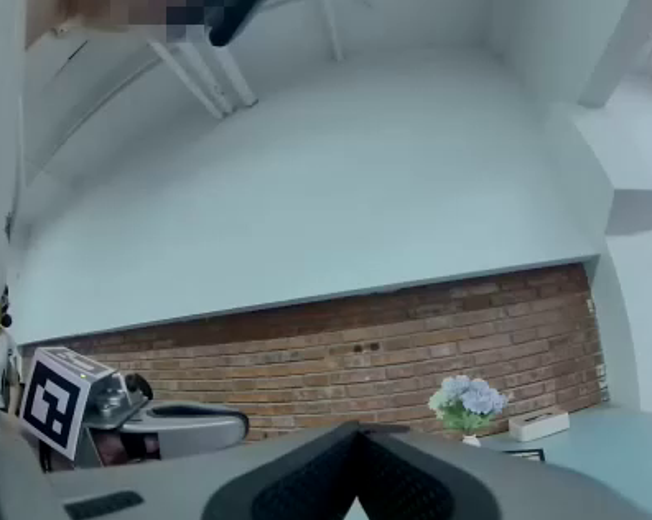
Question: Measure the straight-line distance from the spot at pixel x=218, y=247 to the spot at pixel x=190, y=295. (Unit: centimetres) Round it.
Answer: 27 cm.

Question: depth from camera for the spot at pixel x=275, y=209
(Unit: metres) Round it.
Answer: 1.17 m.

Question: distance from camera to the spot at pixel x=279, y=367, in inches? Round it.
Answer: 42 in.

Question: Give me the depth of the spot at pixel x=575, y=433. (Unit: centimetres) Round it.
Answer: 47 cm.

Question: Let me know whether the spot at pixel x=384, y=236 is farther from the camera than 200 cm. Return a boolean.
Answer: False

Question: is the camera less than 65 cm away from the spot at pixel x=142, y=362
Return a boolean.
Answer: False

